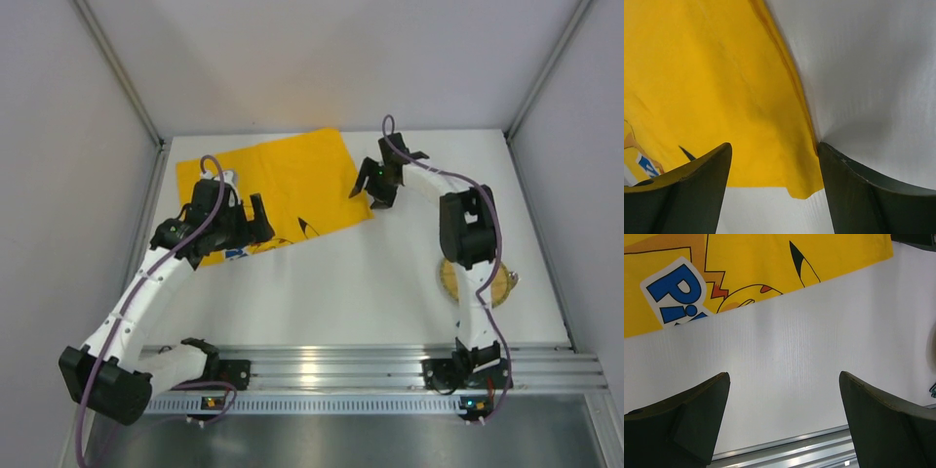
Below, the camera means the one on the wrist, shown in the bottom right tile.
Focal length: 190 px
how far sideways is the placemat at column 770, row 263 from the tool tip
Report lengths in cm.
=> left by 2.2
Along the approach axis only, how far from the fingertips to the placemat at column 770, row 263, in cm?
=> 22.9
